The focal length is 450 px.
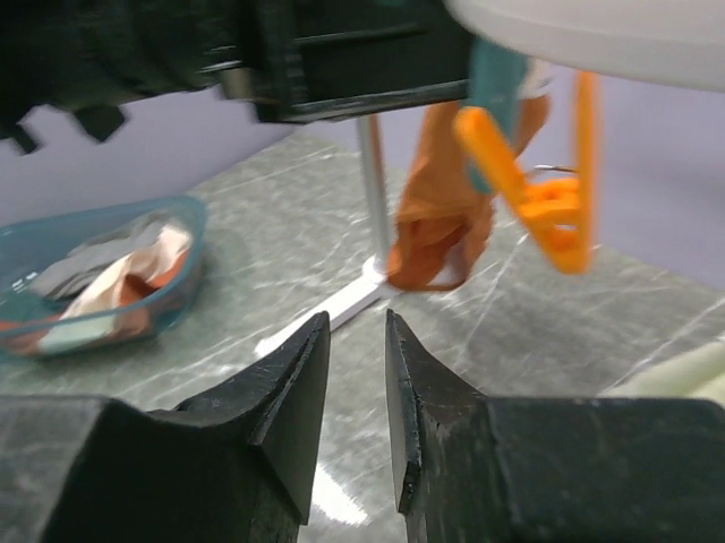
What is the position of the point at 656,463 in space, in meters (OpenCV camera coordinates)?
(0.020, 0.014, 0.031)

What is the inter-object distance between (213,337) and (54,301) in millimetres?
242

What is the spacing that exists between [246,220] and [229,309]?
194mm

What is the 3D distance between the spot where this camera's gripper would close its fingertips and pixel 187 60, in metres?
0.121

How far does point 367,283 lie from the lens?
21.79 inches

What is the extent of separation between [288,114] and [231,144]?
2.488 ft

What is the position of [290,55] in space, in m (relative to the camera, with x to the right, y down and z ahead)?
(-0.028, -0.073, 0.152)

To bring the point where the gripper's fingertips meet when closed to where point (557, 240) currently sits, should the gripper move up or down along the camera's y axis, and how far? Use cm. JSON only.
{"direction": "up", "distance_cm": 2.7}

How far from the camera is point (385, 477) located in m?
0.399

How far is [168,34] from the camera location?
0.164 meters

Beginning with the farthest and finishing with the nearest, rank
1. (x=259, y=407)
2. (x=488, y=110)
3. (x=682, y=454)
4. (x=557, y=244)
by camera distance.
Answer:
(x=488, y=110) > (x=557, y=244) > (x=259, y=407) > (x=682, y=454)

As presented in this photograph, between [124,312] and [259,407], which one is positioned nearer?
[259,407]

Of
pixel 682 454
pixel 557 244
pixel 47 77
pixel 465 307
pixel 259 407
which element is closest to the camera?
pixel 682 454

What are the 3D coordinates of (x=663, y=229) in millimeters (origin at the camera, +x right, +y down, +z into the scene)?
(348, -48, 525)

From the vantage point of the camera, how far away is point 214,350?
52.9 cm

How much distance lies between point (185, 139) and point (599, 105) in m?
0.656

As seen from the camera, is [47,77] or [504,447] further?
[47,77]

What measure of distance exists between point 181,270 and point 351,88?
16.91 inches

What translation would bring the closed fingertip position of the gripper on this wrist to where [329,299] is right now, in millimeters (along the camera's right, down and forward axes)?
(-46, 18, 393)

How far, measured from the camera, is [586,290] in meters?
0.534

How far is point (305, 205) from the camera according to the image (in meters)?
0.728

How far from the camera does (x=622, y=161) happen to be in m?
0.521

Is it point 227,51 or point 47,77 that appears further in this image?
point 47,77

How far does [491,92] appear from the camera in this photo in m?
0.147

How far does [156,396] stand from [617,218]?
591mm

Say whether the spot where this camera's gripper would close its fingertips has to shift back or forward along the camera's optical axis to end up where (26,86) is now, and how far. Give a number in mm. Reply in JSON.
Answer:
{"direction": "forward", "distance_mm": 37}

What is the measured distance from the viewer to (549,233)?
0.126 metres
